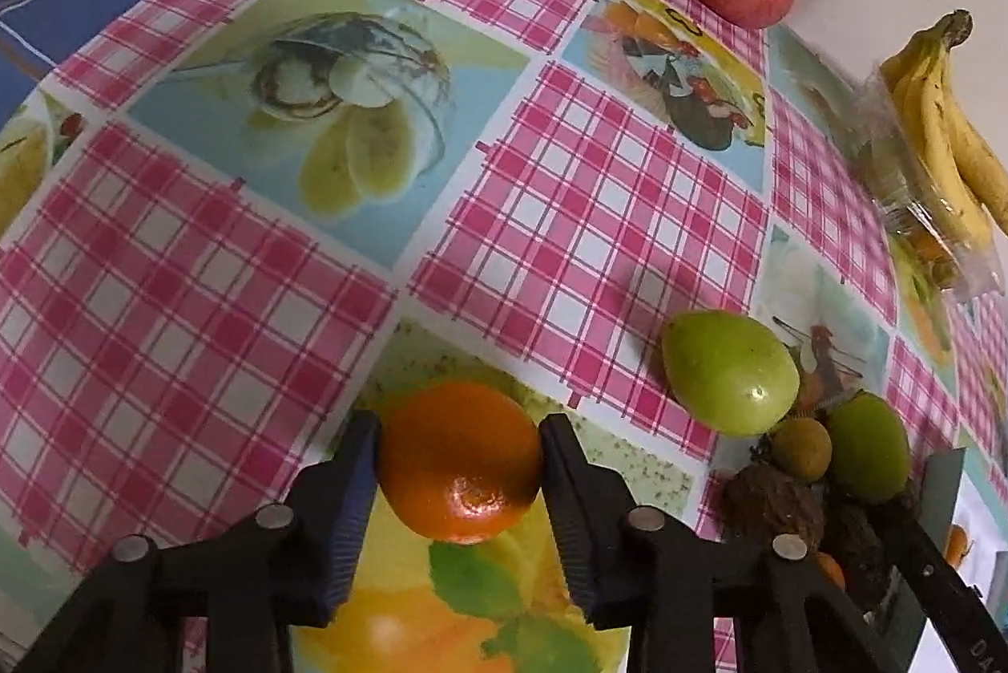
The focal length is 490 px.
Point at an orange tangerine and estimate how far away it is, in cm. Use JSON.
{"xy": [459, 468], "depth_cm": 10.2}
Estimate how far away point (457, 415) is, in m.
0.11
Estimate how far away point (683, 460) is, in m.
0.15
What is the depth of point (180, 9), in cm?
15.8
